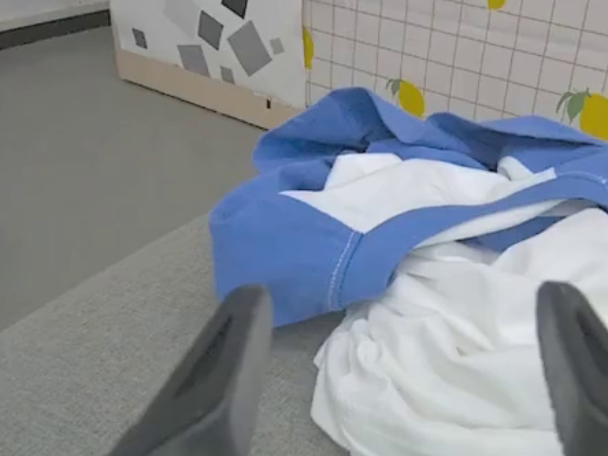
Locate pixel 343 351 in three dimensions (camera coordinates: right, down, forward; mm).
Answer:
(17, 53, 291)

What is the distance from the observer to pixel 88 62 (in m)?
1.848

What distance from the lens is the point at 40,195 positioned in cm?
126.6

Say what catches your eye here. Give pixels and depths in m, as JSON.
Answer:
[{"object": "garment", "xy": [488, 363], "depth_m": 0.257}]

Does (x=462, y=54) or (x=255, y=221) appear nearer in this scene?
(x=255, y=221)

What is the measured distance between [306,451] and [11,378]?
0.144 metres

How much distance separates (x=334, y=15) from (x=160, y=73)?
54.0cm

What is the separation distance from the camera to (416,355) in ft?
0.889

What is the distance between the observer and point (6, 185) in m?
1.296

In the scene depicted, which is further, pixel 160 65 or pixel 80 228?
pixel 160 65

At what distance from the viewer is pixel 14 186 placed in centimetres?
129.6

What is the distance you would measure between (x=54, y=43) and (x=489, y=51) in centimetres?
137.1

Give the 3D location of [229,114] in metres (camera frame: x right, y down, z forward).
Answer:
(-0.165, -0.253, 1.532)

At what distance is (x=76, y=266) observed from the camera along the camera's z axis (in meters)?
1.063

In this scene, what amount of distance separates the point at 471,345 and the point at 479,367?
0.013 meters

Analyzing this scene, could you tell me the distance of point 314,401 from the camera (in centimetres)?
29.2

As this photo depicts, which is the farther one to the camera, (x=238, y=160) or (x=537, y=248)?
(x=238, y=160)

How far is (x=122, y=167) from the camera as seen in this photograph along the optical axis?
4.432 ft
